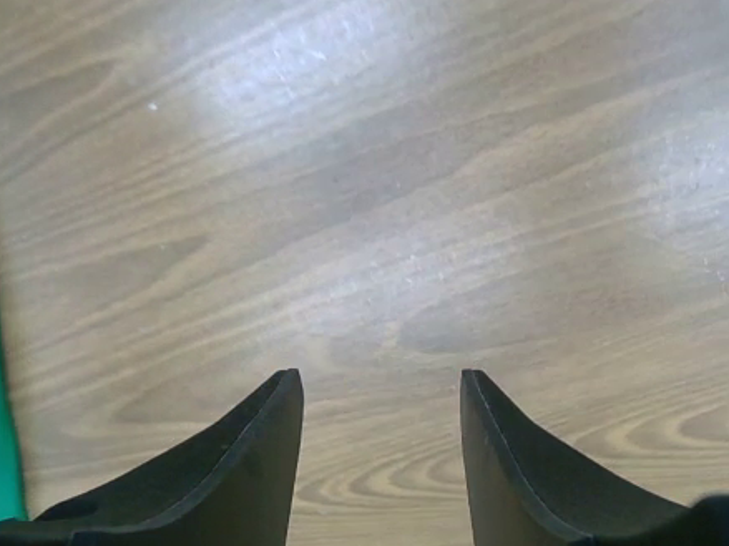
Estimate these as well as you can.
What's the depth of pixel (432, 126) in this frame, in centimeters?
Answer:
I'd say 22.5 centimeters.
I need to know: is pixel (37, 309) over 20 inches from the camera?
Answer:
nope
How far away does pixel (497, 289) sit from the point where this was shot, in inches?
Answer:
The camera is 9.6 inches from pixel (497, 289).
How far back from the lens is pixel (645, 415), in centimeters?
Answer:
Roughly 24.8 centimeters.
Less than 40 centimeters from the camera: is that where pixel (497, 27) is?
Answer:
yep
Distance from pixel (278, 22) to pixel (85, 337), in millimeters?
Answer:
I'd say 177 millimeters.
